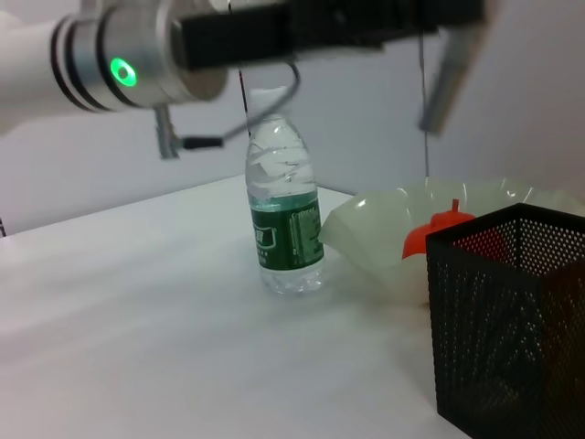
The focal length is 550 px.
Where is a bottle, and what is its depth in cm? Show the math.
Location: (281, 183)
Edges: (271, 114), (297, 294)
Span in the image = sqrt((297 - 271)^2 + (294 - 114)^2) = 182 px
True span: about 15.4 cm
Distance = focal length * true span / span in the image = 550 * 15.4 / 182 = 46.5 cm
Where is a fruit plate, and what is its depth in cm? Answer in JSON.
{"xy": [368, 228], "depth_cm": 54.0}
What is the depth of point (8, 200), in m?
0.778
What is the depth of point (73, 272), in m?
0.609
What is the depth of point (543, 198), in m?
0.510
